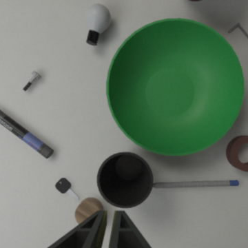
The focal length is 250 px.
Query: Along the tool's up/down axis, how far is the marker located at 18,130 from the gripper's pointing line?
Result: 37 millimeters up
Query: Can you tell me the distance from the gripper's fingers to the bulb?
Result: 299 millimeters
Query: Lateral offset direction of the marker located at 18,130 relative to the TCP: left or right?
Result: left
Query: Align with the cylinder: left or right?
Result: left
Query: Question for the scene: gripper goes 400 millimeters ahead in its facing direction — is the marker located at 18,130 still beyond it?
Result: no
